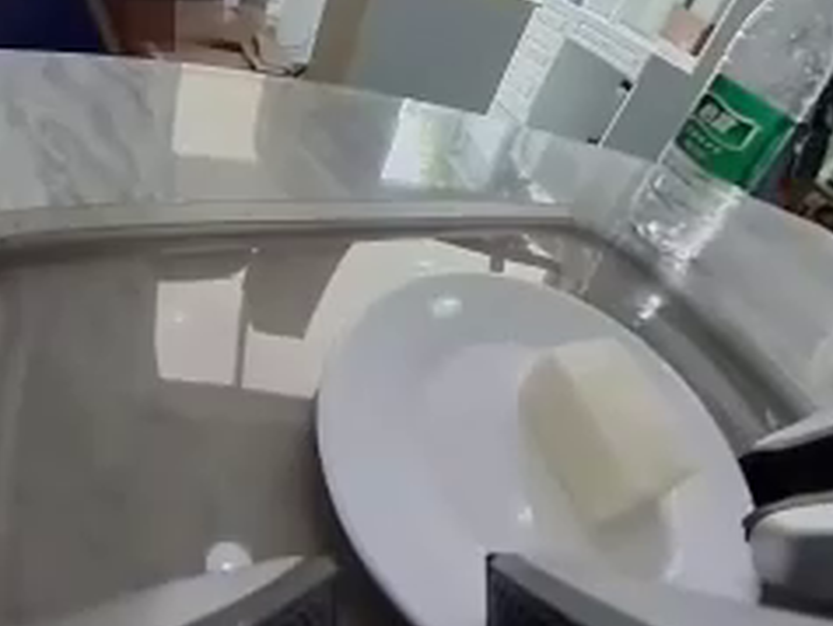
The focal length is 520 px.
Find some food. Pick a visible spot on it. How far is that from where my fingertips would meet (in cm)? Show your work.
Where the fingertips would meet: pixel (449, 535), depth ≈ 11.0 cm
Food: pixel (596, 424), depth ≈ 14.1 cm
Forward = object depth - fingertip depth = 14.1 - 11.0 = 3.1 cm
Right of the fingertips ≈ 4.3 cm
Down from the fingertips ≈ -1.6 cm
Straight-line distance = √(forward² + right² + down²) = √(3.1² + 4.3² + (-1.6)²) = 5.5 cm
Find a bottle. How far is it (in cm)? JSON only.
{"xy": [782, 57], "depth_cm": 26.4}
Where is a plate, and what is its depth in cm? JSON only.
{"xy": [432, 473], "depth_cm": 12.9}
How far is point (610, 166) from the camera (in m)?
0.454
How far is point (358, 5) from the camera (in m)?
1.512
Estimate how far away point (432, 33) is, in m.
1.582
